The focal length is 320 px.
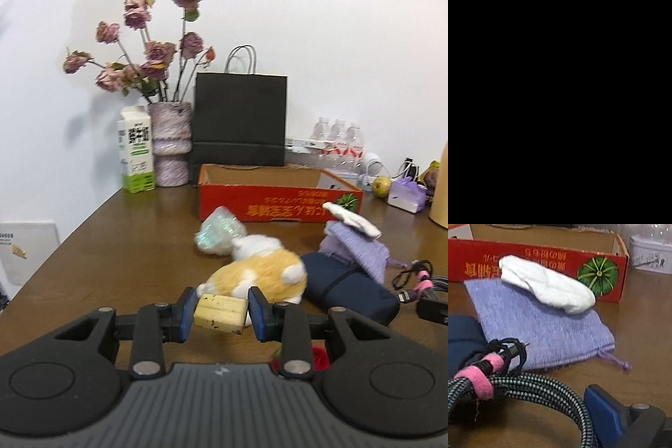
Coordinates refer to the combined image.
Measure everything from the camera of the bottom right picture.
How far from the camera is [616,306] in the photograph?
45.3cm

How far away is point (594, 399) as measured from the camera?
130mm

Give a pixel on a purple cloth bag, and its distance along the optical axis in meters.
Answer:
[540,323], 0.290 meters

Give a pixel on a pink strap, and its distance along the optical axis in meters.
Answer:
[480, 376], 0.146 meters

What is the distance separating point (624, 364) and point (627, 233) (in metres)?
0.503

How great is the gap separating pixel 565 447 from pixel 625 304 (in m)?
0.301

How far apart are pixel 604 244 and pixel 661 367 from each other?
39.5cm

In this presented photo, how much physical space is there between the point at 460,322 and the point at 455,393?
165mm

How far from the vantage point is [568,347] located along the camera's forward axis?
0.298 meters

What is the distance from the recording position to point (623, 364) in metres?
0.306

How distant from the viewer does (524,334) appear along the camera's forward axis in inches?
10.72

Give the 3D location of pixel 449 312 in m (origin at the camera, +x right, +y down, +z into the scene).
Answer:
(-0.136, -0.028, 0.374)

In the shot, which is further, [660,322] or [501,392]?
[660,322]

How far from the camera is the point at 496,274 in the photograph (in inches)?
18.19

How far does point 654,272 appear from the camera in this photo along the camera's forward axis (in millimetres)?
658

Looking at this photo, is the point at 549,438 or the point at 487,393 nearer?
the point at 487,393

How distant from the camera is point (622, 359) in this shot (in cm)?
32.2

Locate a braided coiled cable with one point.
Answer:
(510, 400)

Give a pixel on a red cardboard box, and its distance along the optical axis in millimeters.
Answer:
(488, 251), 445 millimeters

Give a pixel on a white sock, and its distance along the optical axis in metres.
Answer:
(546,285), 0.307 metres

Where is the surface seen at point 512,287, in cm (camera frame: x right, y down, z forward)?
(-4.5, -4.6, 29.9)

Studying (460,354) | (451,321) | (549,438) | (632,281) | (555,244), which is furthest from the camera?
(555,244)
